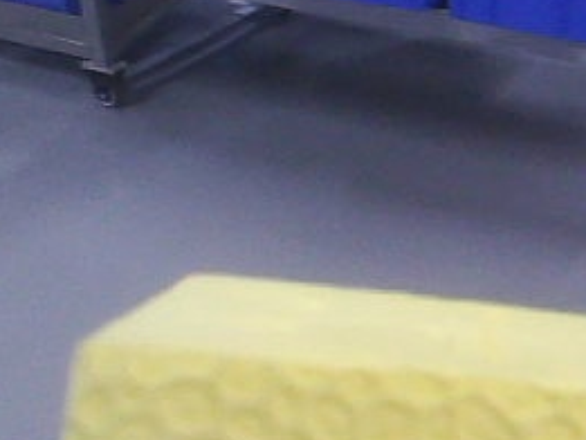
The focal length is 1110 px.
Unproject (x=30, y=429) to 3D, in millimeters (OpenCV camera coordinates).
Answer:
(-378, 306, 1682)

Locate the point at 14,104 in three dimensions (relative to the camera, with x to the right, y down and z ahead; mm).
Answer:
(-639, -268, 2683)

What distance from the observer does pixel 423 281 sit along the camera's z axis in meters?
1.93

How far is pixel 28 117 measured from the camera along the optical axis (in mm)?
2624

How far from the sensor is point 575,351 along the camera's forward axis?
86 millimetres

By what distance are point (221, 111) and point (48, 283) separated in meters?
0.71

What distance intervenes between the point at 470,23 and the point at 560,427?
1.95m

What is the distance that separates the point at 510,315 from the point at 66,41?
2.75m

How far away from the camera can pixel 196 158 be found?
2405 millimetres

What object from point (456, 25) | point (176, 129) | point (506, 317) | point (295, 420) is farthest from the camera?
point (176, 129)

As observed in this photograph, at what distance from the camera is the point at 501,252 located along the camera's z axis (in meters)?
2.01

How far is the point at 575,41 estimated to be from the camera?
1843 millimetres

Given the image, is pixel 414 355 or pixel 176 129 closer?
pixel 414 355

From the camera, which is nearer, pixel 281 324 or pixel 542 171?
pixel 281 324

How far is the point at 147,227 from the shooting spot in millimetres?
2176

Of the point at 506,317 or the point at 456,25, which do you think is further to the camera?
the point at 456,25

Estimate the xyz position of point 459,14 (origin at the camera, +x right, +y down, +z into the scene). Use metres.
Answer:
(0.295, -0.367, 1.970)

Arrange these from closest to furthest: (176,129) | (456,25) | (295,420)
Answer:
(295,420), (456,25), (176,129)

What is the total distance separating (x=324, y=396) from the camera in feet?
0.24

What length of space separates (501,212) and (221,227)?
0.54 m

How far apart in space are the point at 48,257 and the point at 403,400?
2.09 m

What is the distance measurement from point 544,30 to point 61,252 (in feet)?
3.17

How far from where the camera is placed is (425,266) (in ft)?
6.49
